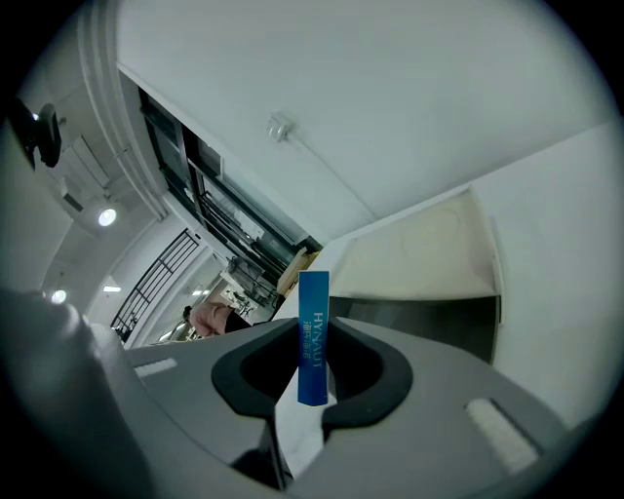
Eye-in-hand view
The surface at (383, 138) and the surface at (428, 286): which one is nearer to the camera? Answer in a sentence. Weighing the surface at (383, 138) against the surface at (428, 286) for camera distance, the nearer is the surface at (428, 286).
Tell me how far it is between the surface at (343, 202) and the surface at (383, 138). Answer in a sentence. distance from the surface at (343, 202) to the surface at (383, 138) is roughly 29.6 centimeters
Give me the range from the camera to the surface at (230, 238). Answer in a sentence. The z-distance from the camera to the surface at (230, 238) is 312.6 centimeters.
Of the surface at (372, 138) and the surface at (258, 269), which has the smaller depth? Answer in a sentence. The surface at (372, 138) and the surface at (258, 269) differ in depth, and the closer of them is the surface at (372, 138).
closer one? the surface at (231, 260) / the surface at (343, 202)
Answer in a sentence. In this photo, of the surface at (231, 260) and the surface at (343, 202), the one closer to the camera is the surface at (343, 202).
Kindly provide the distance between the surface at (428, 286) and the surface at (231, 260). Answer in a sentence. Going straight from the surface at (428, 286) to the surface at (231, 260) covers 374.5 centimeters.
